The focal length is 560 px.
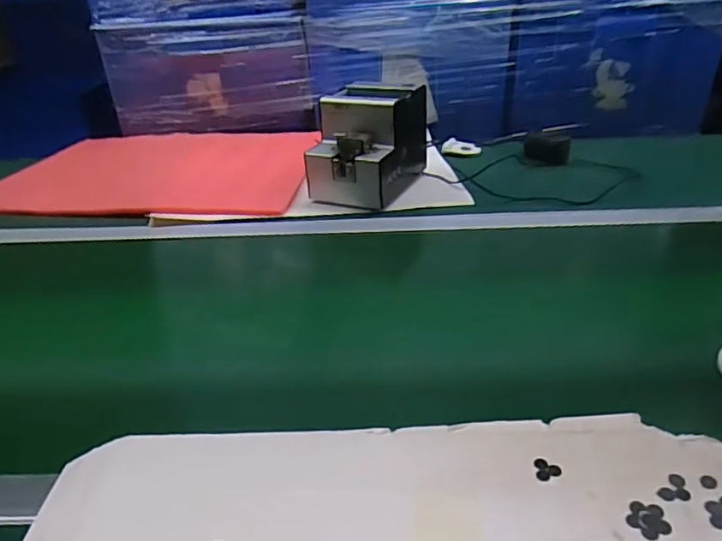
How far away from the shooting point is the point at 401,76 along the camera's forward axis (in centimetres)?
114.8

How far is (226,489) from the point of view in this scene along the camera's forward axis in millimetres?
401

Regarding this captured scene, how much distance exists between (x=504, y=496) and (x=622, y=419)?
0.392 ft

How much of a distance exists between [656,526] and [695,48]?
106.8 cm

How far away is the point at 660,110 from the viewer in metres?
1.165

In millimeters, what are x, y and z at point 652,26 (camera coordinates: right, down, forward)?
(569, -477, 1098)

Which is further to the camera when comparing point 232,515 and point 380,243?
point 380,243

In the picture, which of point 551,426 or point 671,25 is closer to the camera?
point 551,426

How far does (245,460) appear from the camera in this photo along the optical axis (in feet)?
1.383

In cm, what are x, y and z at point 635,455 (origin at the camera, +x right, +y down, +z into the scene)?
(20.0, 13.6, 41.1)

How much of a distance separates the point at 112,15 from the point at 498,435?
1087 millimetres

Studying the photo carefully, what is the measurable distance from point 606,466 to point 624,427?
4.1 cm

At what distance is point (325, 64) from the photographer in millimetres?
1140

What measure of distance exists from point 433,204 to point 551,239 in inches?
16.26

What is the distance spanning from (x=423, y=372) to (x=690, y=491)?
84.7 cm

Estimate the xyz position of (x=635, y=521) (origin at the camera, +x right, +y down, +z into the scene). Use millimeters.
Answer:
(180, 165, 370)

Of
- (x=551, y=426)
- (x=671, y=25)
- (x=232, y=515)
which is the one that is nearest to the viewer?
(x=232, y=515)

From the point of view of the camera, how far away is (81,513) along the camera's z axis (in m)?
0.388

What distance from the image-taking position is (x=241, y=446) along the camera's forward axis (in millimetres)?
431

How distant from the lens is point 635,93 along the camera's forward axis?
1.159m

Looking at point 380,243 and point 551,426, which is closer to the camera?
point 551,426

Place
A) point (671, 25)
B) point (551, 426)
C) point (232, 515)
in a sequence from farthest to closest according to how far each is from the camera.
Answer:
point (671, 25) → point (551, 426) → point (232, 515)

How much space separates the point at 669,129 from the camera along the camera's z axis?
3.840 feet
